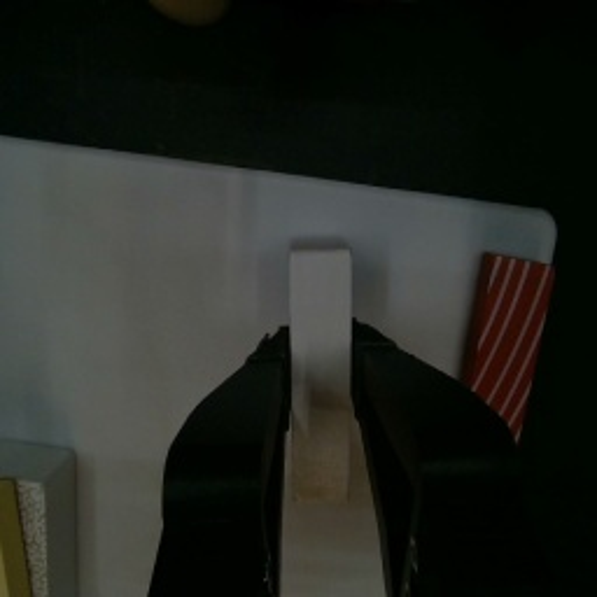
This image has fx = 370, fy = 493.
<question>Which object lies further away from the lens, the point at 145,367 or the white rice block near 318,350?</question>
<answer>The more distant is the point at 145,367.</answer>
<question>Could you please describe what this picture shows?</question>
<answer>In a dimly lit scene, a gripper's two dark fingers are closed around a pale rectangular block above a light-coloured board, with a few other items near the edges.</answer>
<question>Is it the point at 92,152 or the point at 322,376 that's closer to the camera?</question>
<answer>That's the point at 322,376.</answer>
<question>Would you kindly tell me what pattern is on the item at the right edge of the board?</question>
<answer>It is red with pale diagonal stripes.</answer>
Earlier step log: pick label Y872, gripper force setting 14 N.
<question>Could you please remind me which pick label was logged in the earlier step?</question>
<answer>The pick label logged was Y872.</answer>
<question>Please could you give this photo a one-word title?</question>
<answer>Grasp</answer>
